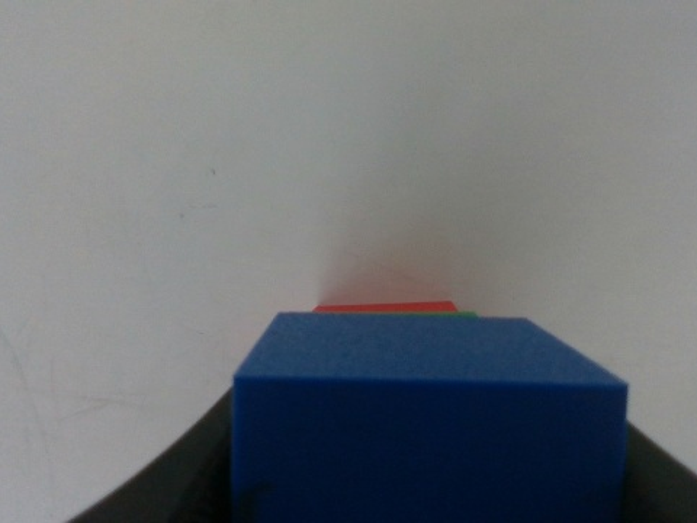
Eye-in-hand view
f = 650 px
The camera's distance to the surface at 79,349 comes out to 24 centimetres.
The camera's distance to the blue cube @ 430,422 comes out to 9 centimetres.
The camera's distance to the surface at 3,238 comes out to 24 centimetres.
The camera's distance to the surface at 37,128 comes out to 24 centimetres.
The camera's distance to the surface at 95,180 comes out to 24 centimetres.
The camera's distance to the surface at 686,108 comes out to 23 centimetres.
